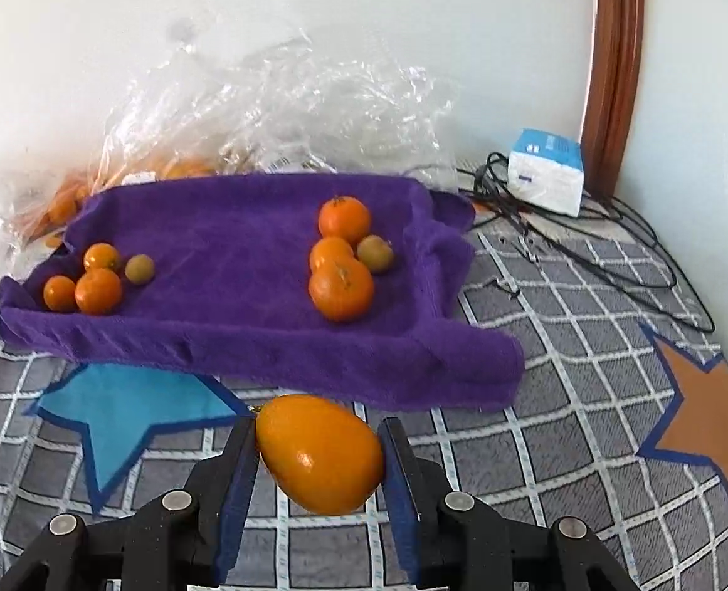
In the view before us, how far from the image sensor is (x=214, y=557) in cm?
5.6

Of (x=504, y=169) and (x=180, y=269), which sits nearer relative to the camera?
(x=180, y=269)

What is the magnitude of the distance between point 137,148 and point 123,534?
466 mm

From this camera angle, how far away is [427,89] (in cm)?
38.7

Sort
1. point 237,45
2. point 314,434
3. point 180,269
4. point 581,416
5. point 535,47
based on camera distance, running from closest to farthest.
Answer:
point 314,434, point 581,416, point 180,269, point 237,45, point 535,47

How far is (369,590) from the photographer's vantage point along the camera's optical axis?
0.134m

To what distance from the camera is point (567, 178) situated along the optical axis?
0.366 meters

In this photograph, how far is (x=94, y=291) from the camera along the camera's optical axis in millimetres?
238

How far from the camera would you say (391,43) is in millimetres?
414

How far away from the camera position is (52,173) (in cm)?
36.9

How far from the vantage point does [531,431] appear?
0.630ft

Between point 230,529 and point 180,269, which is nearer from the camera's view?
point 230,529

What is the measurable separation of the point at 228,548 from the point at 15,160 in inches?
26.55

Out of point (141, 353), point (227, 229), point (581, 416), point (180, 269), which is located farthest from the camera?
point (227, 229)

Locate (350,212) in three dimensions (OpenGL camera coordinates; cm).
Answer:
(-1.0, 6.5, -30.0)

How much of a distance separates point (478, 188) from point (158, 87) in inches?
15.33

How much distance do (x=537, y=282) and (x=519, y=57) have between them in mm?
359

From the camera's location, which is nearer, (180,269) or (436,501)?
(436,501)

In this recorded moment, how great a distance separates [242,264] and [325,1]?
35.0 centimetres

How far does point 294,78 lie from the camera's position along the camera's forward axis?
396 mm

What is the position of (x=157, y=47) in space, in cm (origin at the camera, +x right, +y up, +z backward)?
(-24.8, 32.8, -36.7)

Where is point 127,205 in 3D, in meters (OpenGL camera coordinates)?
(-0.247, 0.102, -0.348)

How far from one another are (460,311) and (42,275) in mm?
342
